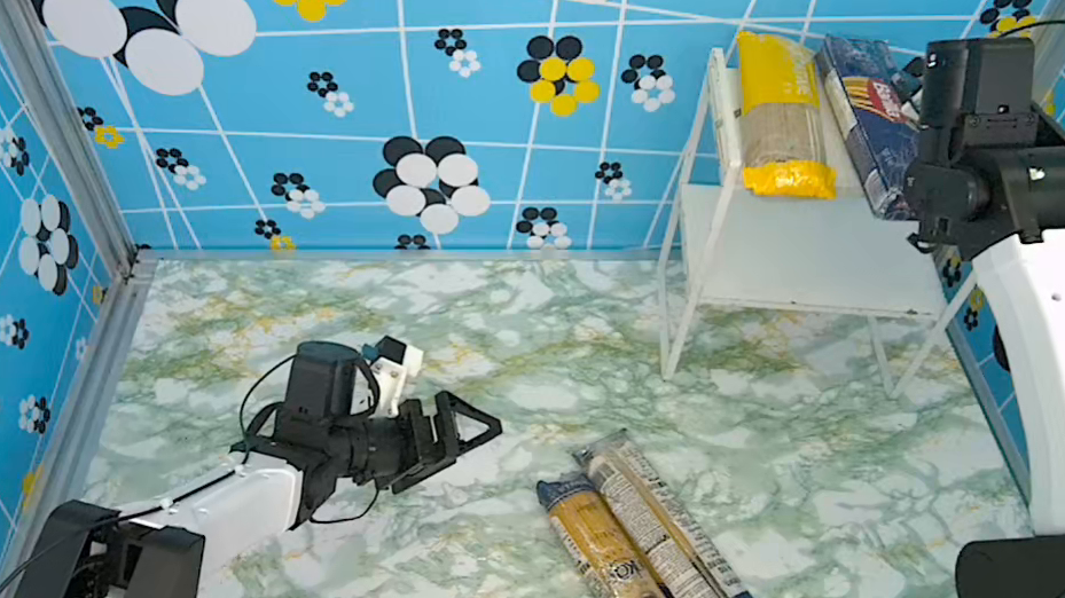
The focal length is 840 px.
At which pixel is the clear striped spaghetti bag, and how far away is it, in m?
(711, 595), 0.874 m
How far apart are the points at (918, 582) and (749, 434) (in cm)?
23.9
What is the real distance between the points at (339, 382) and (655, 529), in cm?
39.4
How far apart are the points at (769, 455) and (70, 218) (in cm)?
95.5
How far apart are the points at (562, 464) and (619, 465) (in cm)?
7.3
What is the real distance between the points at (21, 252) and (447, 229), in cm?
55.6
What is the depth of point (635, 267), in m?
1.22
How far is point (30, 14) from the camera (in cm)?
96.6
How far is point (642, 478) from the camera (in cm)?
96.4
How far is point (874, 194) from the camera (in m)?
0.79
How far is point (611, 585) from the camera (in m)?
0.89
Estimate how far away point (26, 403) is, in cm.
103.2
